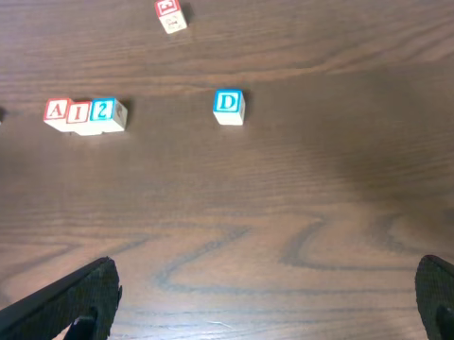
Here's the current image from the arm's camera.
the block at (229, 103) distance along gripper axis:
27.6 cm
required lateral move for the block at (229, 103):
left
